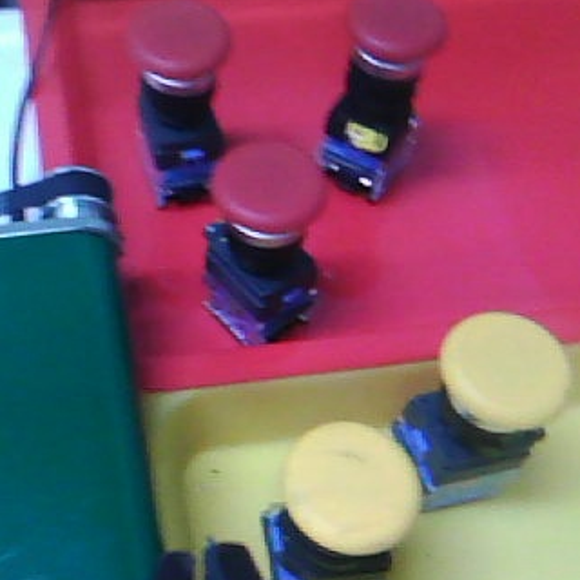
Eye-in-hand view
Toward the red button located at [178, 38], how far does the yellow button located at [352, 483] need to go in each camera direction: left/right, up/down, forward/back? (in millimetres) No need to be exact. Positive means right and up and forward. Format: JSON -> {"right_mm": -49, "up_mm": 150, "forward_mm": 81}
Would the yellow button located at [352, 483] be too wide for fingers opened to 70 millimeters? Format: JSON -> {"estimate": false}
